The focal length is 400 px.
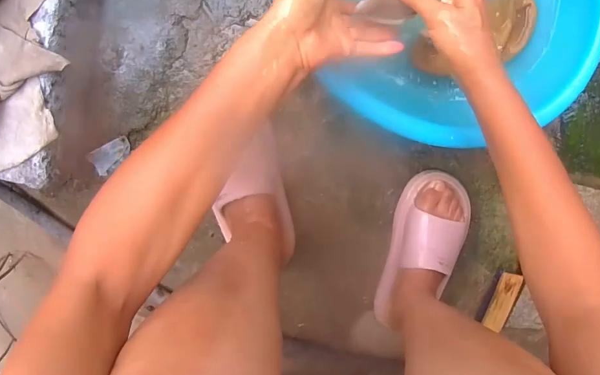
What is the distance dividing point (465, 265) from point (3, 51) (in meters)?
0.71

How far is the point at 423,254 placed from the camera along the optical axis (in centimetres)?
49.6

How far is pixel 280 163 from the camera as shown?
0.54m

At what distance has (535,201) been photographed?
26.7cm

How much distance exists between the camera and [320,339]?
0.59 m

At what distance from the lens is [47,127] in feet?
1.21

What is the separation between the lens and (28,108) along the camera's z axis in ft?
1.16

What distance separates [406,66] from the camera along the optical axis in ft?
1.43

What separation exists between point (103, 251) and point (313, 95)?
1.195 feet

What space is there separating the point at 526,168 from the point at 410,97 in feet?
0.60

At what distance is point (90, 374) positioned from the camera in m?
0.17

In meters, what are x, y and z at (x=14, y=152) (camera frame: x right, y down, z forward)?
(-0.330, -0.034, 0.370)

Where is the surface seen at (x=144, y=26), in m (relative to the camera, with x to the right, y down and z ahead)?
(-0.202, -0.201, 0.451)

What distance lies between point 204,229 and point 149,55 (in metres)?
0.25

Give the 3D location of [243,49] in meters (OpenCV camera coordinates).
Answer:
(-0.041, -0.095, 0.263)

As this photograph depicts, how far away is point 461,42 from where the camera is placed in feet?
0.85
